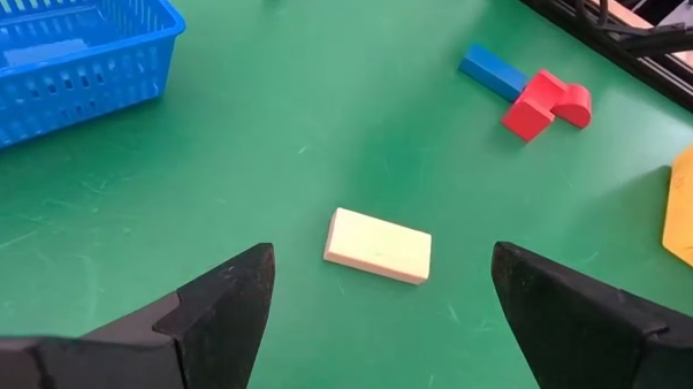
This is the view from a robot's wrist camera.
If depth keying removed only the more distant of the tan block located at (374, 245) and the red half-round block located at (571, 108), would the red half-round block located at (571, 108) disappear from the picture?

yes

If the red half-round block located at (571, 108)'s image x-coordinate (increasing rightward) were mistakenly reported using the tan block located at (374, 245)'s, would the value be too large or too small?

too small

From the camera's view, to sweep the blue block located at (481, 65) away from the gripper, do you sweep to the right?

yes

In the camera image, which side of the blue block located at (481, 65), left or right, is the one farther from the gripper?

right

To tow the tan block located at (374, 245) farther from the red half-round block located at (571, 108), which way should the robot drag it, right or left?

left

